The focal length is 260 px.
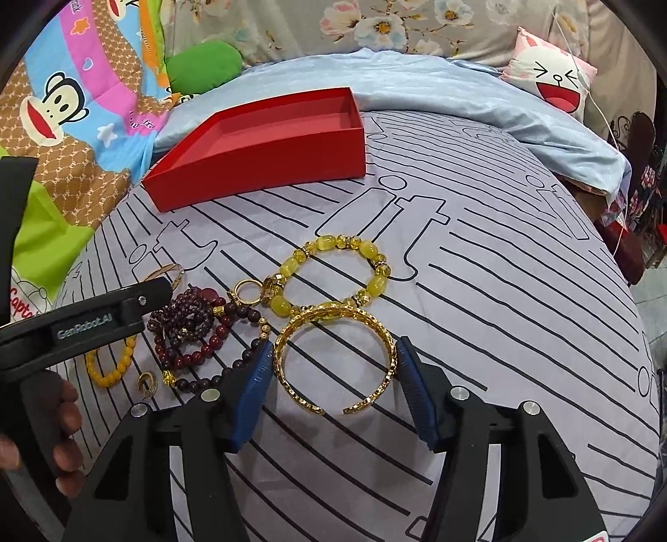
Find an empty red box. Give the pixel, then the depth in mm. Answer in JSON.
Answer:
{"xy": [267, 146], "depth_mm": 199}

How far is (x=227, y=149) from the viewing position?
0.333m

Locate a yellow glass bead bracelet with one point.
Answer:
(334, 275)

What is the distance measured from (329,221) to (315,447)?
15.6cm

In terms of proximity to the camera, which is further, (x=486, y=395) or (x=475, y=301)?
(x=475, y=301)

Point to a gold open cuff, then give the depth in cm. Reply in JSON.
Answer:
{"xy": [334, 355], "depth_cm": 13.5}

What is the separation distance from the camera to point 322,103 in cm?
35.7

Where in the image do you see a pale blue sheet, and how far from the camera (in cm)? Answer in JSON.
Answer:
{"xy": [459, 92], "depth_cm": 38.1}

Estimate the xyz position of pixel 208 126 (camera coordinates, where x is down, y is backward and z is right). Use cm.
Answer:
(-25.6, -33.8, -21.1)

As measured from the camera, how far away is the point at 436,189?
0.212 m

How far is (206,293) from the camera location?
0.529 feet

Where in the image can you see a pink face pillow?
(550, 79)

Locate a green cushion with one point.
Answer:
[204,67]

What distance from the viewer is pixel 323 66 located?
0.662 meters

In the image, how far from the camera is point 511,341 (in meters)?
0.122

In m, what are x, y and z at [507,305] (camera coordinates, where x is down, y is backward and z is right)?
(0.016, -0.137, 0.109)

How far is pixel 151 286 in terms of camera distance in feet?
0.411

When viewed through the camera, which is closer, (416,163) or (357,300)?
(357,300)

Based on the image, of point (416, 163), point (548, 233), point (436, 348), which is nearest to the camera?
point (436, 348)

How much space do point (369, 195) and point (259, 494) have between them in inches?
8.91

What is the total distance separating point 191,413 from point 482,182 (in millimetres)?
282

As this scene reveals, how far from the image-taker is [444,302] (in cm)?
14.5

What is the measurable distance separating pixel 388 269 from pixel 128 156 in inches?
22.30
